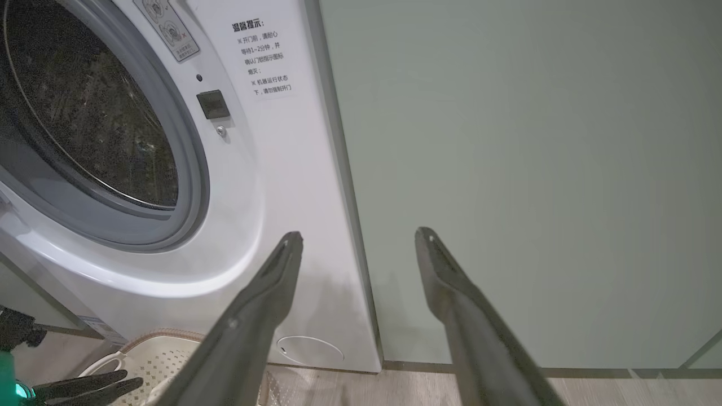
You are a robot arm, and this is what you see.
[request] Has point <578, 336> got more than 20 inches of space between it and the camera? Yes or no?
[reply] no
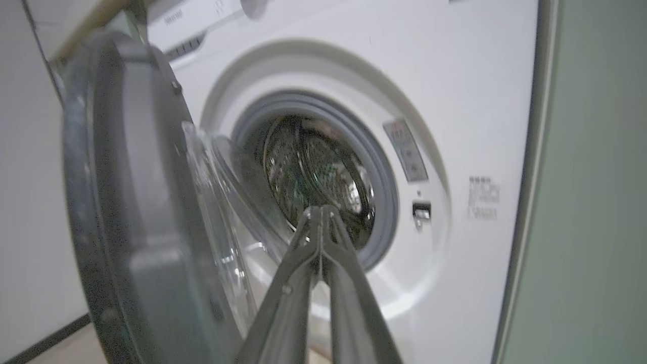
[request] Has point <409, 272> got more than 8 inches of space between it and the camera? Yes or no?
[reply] yes
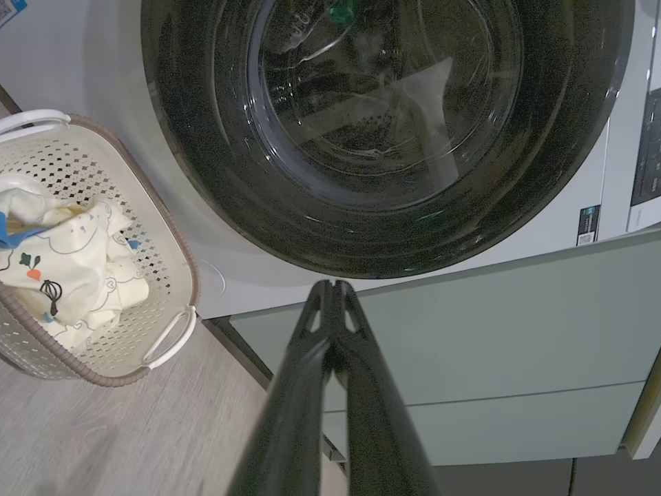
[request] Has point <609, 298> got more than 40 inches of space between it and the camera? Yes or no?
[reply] no
